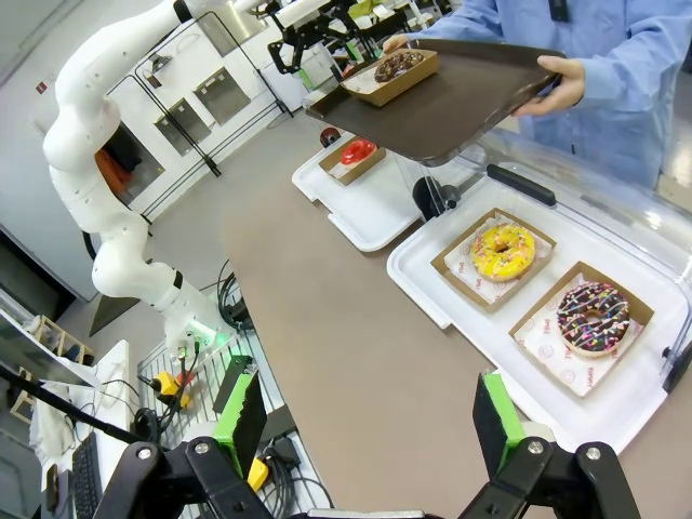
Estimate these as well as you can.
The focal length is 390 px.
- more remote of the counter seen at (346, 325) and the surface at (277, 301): the surface at (277, 301)
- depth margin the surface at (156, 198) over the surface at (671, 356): 3532 millimetres
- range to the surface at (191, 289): 974 millimetres
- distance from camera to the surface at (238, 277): 876 millimetres
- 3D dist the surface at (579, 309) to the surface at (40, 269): 5124 millimetres
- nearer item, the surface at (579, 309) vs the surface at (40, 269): the surface at (579, 309)
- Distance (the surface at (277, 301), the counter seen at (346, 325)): 185 millimetres
